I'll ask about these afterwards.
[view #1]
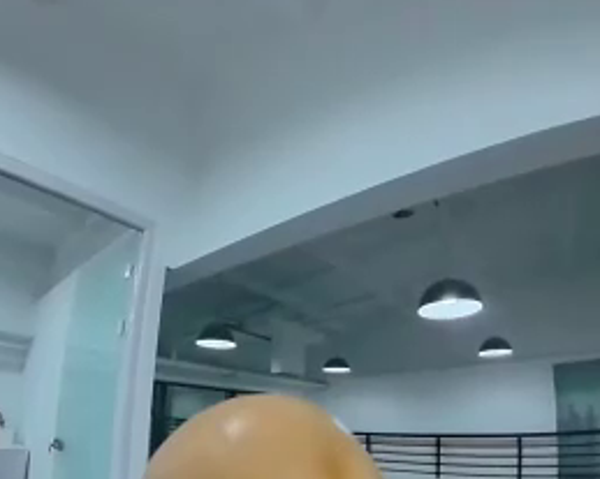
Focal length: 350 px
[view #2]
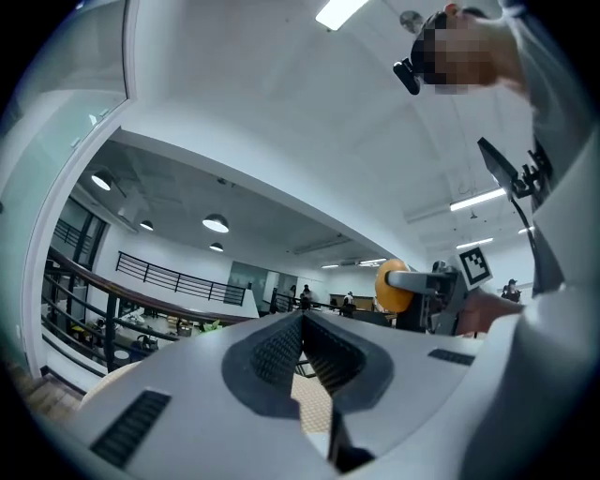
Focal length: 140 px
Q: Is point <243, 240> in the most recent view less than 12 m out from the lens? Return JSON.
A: {"result": true}
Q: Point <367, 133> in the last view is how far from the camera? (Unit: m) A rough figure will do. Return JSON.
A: {"result_m": 1.9}
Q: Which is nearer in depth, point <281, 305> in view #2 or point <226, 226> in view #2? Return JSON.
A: {"result": "point <226, 226> in view #2"}
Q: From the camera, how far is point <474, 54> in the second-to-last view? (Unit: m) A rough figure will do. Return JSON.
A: {"result_m": 1.3}
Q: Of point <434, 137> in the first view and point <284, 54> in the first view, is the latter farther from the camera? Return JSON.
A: {"result": true}
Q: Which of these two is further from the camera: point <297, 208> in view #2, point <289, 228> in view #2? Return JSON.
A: {"result": "point <289, 228> in view #2"}
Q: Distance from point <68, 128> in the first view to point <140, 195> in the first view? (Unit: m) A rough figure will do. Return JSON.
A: {"result_m": 0.6}
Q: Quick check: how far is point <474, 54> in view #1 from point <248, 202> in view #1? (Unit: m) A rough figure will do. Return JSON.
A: {"result_m": 1.2}
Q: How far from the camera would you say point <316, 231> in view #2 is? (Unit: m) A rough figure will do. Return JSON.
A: {"result_m": 5.0}
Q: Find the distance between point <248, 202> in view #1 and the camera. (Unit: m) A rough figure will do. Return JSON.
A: {"result_m": 1.8}
